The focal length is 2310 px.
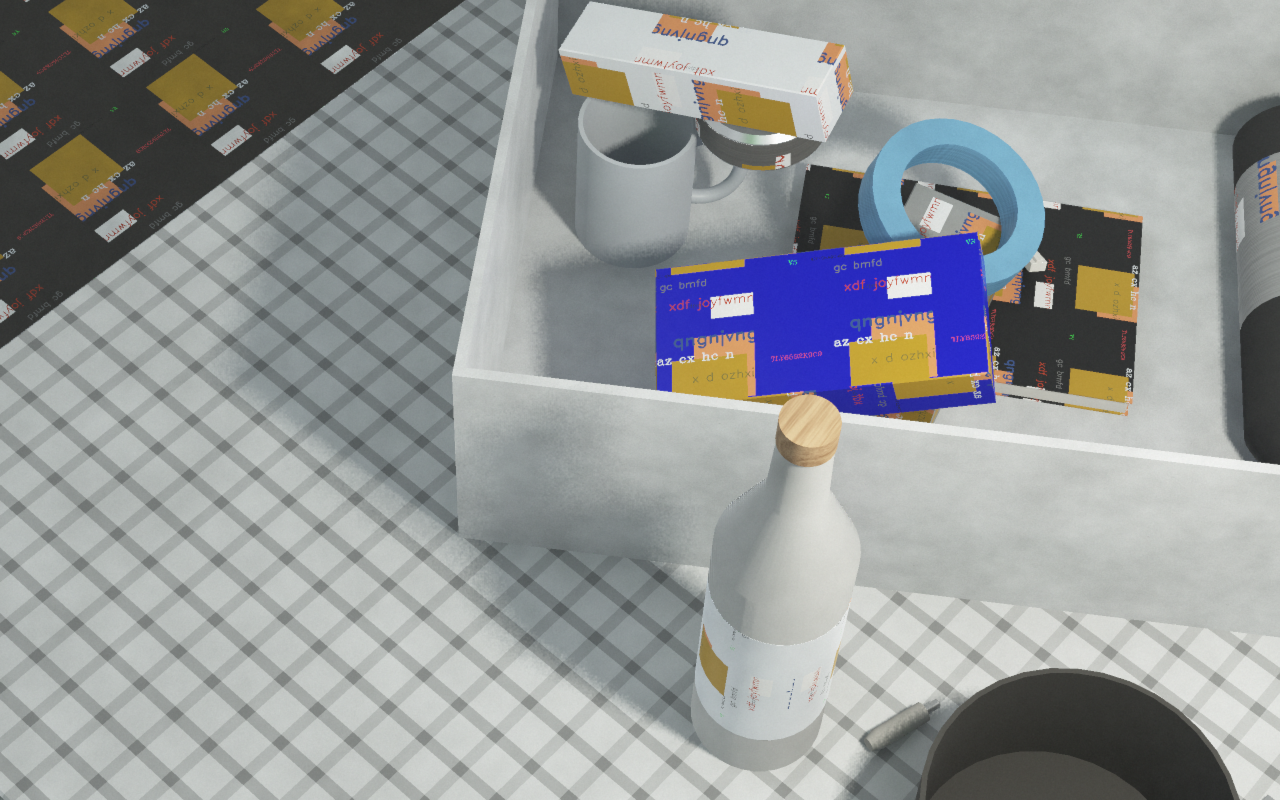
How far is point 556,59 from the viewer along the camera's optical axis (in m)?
1.608

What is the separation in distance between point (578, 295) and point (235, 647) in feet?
1.069

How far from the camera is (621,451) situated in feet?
4.247

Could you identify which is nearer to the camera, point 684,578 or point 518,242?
point 684,578

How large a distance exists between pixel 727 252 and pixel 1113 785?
434mm

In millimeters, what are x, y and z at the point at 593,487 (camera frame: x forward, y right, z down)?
(1329, -27, 50)

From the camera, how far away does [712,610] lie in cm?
120.9

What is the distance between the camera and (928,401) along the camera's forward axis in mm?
1310

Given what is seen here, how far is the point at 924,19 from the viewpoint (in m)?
1.541

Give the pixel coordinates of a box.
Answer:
(708,70)

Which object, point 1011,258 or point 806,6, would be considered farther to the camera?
point 806,6

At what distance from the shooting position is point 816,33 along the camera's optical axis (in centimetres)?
156.4

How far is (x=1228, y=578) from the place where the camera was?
1330 millimetres

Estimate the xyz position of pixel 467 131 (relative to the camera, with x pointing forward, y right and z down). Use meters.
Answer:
(1.575, -0.118, -0.183)

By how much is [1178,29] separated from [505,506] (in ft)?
1.826

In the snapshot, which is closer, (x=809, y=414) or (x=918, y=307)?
(x=809, y=414)

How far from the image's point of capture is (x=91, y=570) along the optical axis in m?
1.368

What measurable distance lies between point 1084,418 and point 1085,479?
20.0 cm
